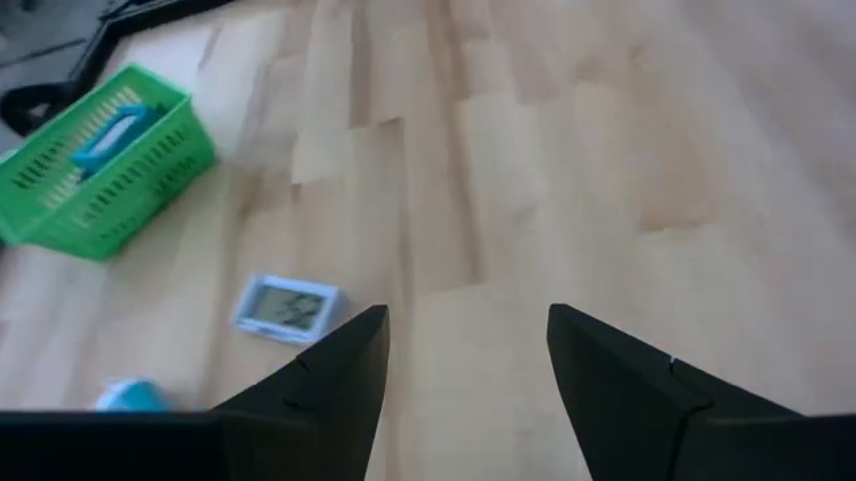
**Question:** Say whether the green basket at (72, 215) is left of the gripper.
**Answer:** yes

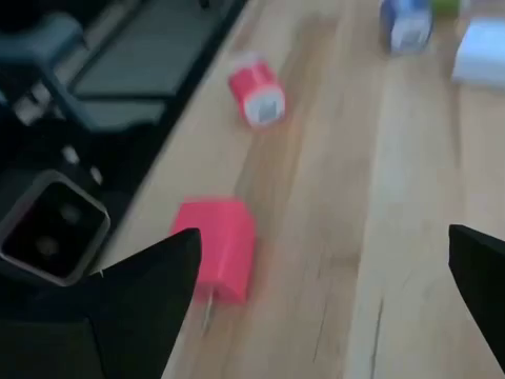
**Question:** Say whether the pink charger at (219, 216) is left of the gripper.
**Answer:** yes

